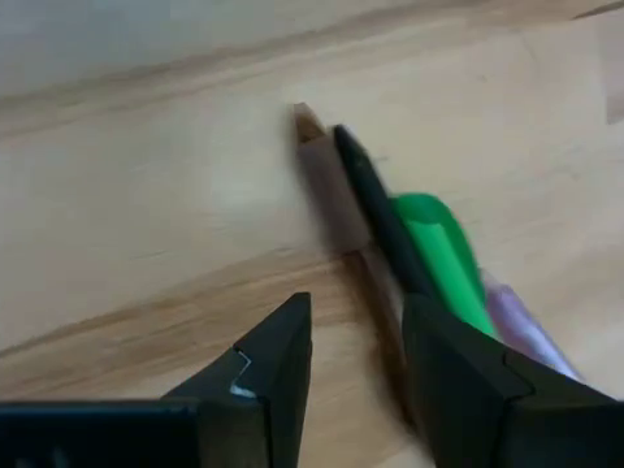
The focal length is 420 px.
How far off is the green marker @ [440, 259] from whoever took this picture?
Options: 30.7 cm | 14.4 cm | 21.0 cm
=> 14.4 cm
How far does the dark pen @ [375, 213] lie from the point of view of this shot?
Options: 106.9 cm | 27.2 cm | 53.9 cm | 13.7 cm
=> 13.7 cm
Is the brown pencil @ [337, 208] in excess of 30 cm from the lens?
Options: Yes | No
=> No
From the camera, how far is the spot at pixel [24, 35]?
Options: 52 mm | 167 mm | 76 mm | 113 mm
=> 113 mm
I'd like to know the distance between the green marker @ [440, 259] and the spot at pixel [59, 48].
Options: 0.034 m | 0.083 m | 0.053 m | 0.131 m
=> 0.131 m
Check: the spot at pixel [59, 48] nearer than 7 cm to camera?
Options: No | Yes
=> No
